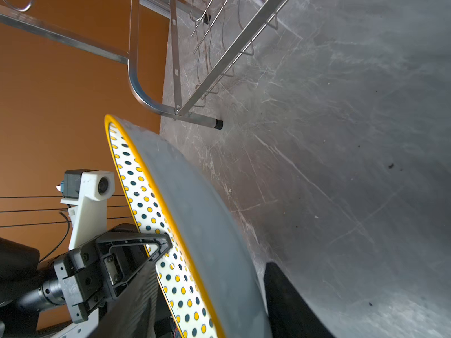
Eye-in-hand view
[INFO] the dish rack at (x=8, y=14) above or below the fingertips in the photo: above
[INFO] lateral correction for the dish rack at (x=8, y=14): left
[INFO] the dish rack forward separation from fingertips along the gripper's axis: 17.8 centimeters
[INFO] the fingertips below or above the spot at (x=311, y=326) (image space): above
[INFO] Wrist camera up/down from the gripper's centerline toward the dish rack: up
